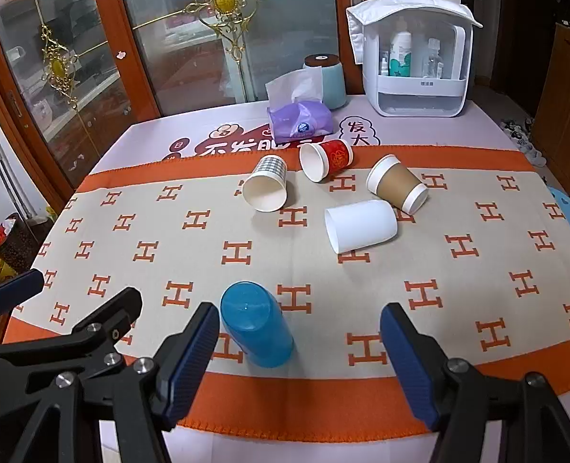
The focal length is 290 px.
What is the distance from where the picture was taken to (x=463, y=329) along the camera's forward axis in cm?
30.7

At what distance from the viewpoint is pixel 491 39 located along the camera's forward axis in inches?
83.24

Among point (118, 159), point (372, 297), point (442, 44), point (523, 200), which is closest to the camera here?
point (372, 297)

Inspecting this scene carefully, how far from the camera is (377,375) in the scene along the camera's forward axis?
29.7 cm

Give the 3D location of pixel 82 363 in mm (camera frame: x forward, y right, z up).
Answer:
(87, -81, -52)

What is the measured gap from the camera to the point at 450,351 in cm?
29.4

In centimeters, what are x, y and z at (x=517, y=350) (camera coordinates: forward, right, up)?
(26.6, 30.1, -15.8)

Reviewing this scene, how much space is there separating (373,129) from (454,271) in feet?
1.304

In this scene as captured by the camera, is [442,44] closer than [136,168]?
Yes

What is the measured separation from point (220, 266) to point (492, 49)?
3.682 metres

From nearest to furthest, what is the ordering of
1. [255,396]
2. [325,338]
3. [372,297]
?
[255,396] → [325,338] → [372,297]

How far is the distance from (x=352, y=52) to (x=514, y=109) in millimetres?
2675

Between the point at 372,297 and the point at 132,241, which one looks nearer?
the point at 372,297

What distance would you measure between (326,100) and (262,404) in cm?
66.3

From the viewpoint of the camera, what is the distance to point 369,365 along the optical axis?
0.305 m

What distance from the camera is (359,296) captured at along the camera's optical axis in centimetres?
36.8

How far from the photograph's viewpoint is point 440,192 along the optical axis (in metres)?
0.468

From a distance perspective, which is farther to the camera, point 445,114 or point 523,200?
point 445,114

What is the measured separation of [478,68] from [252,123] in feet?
10.880

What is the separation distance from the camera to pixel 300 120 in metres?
0.601

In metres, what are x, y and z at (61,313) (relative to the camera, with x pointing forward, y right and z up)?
(0.407, -0.417, -0.152)

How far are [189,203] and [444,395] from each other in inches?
21.14

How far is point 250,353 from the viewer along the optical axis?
29.6 centimetres
